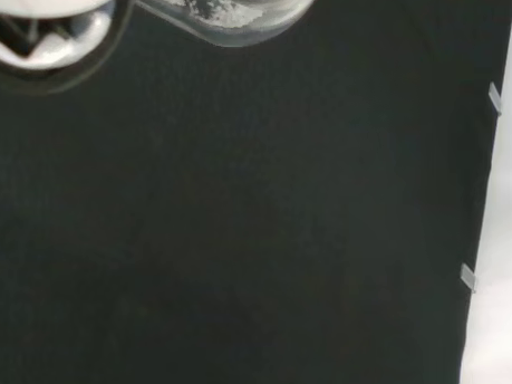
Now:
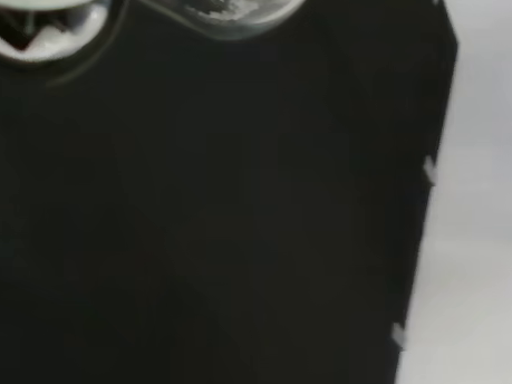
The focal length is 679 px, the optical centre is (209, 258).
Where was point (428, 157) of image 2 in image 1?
[493, 85]
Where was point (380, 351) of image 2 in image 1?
[450, 294]
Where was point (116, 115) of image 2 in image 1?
[151, 53]
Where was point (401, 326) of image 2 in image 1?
[470, 267]
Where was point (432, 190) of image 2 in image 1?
[498, 120]
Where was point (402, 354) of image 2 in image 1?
[473, 296]
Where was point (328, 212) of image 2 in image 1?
[387, 149]
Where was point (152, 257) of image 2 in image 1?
[199, 204]
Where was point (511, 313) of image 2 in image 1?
out of view
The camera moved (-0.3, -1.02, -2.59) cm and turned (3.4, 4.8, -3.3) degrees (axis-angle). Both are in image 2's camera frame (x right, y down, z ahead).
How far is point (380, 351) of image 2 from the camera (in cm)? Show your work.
Same point in image 1: (450, 294)
Lens distortion: small
Without the rotation = (450, 294) rotated by (-3.4, -4.8, 3.3) degrees = (385, 345)
Shift in y = 345 - 351 = -6 px, too small to triangulate
Estimated depth ≈ 79.3 cm
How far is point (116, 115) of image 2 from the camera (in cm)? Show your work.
Same point in image 1: (151, 53)
Lens distortion: small
Without the rotation = (151, 53) rotated by (-3.4, -4.8, 3.3) degrees = (105, 90)
Shift in y = 90 - 115 = -25 px
Pixels from centre = 90 - 258 = -168 px
Depth = (focal length × move down - pixels from centre × move ahead) / shift = (679 × (-1.02) - (-168) × (-2.59)) / (-25) = (-692.58 - 435.12) / (-25) = -1127.7 / (-25) = 45.1 cm
